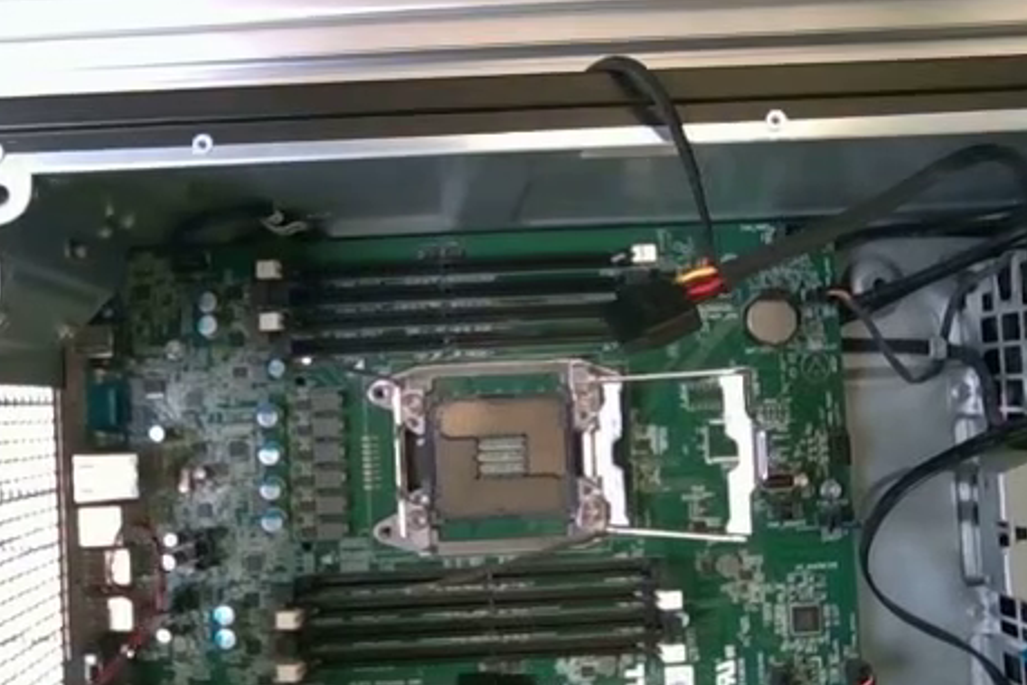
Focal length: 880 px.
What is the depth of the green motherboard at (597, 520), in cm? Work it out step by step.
True span ≈ 27.7 cm
Opposite edges: (161, 535), (850, 512)
Span in the image = √((850 − 161)² + (535 − 512)²) = 689 px
Depth = focal length × true span ÷ span in the image = 880 × 27.7 ÷ 689 = 35.4 cm
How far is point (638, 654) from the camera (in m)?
0.355
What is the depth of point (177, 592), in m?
0.355
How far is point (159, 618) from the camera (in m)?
0.356
